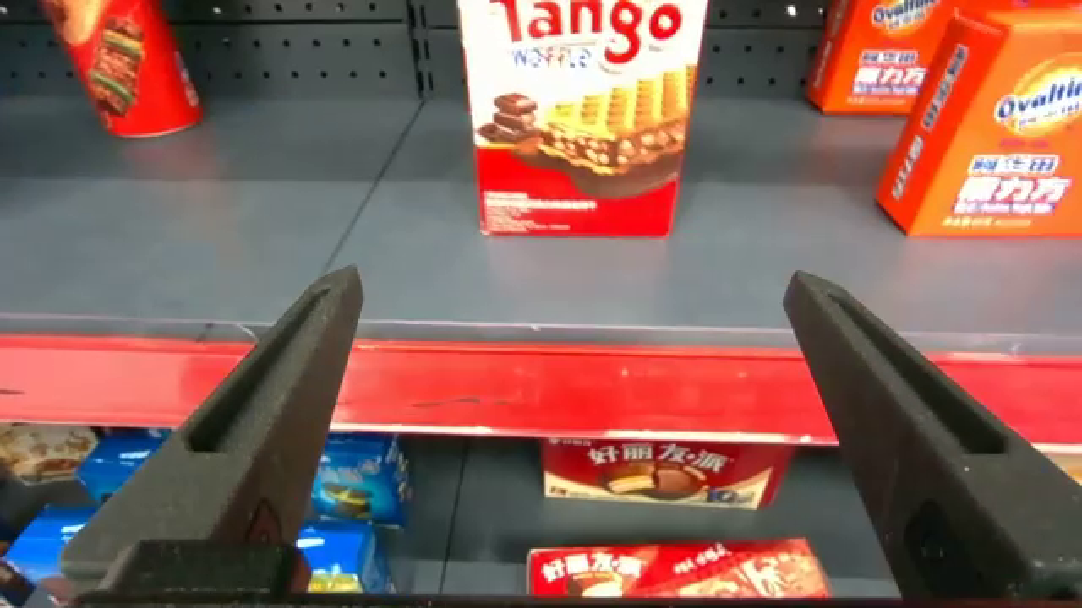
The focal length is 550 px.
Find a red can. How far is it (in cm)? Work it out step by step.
Location: (114, 32)
Endpoints: (82, 80), (171, 35)
Span in pixels = √((171 − 82)² + (80 − 35)²) = 100 px
True span ≈ 6.4 cm
Depth = focal length × true span / span in pixels = 550 × 6.4 / 100 = 35.2 cm
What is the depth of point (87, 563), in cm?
6.0
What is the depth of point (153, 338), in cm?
24.3
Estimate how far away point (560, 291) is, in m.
0.248
